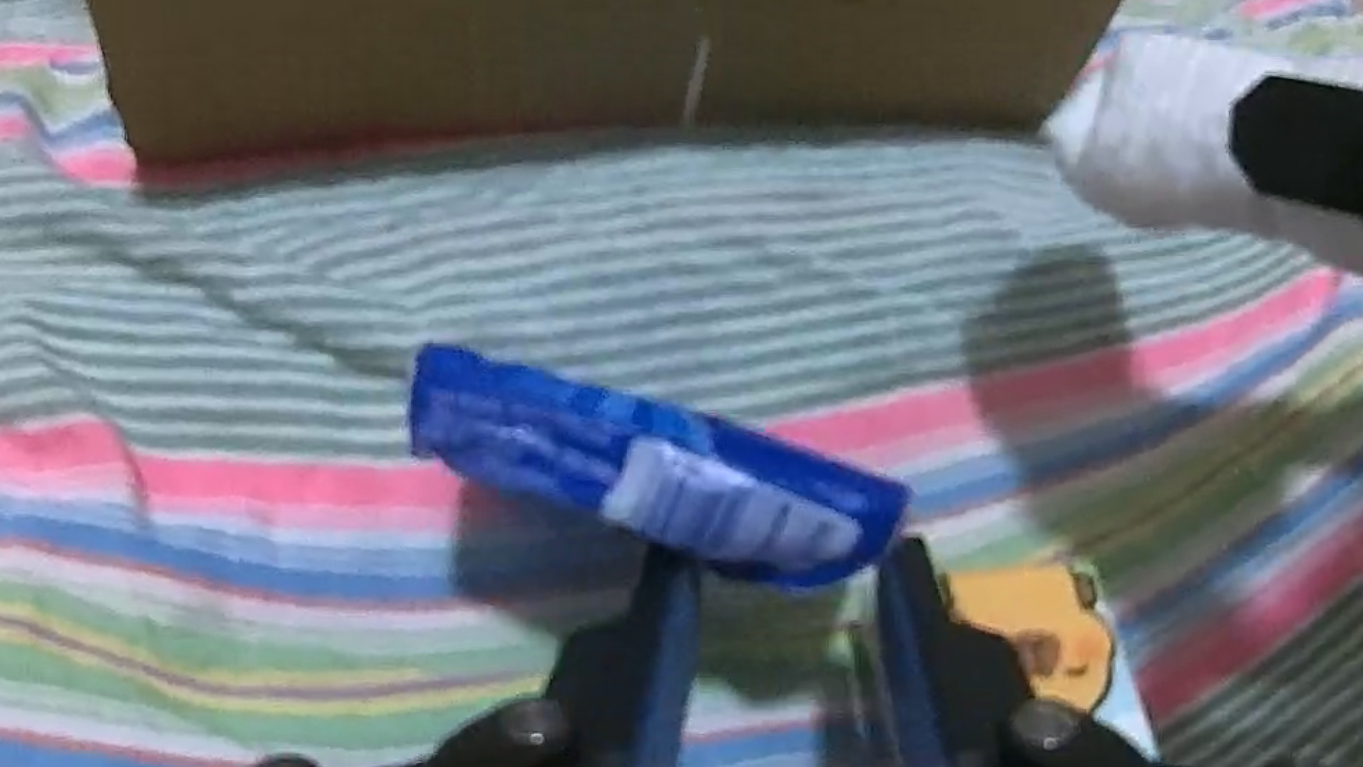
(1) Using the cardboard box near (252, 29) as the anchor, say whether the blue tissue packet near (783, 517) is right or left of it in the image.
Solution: Right
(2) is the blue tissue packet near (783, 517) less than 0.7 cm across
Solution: No
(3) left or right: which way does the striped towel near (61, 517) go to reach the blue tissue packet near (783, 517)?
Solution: Right
